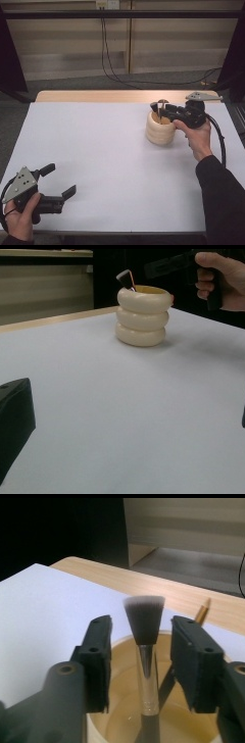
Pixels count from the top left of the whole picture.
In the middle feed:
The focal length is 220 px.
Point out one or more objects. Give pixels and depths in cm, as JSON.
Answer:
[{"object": "cup", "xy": [142, 314], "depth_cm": 39.5}]

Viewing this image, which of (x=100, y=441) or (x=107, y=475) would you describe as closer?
(x=107, y=475)

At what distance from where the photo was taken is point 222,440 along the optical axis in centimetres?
23.8

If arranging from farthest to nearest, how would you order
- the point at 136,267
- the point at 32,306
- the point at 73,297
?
the point at 73,297
the point at 32,306
the point at 136,267

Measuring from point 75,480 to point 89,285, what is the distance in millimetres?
1924

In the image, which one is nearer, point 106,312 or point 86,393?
point 86,393

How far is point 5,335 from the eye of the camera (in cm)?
41.7

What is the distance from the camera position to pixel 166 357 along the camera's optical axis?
0.402 meters

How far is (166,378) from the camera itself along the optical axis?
338mm

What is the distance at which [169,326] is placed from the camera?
0.562m

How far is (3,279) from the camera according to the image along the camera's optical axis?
1.391 metres

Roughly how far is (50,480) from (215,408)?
0.692ft

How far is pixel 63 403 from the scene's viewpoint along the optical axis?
0.265m

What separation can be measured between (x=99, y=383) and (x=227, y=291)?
0.282m

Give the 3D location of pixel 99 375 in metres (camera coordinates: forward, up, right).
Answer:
(0.327, -0.005, -0.034)

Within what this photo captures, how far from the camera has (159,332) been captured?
42.4 cm

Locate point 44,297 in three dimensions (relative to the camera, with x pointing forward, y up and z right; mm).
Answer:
(1626, 550, -582)

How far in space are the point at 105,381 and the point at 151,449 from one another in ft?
0.421
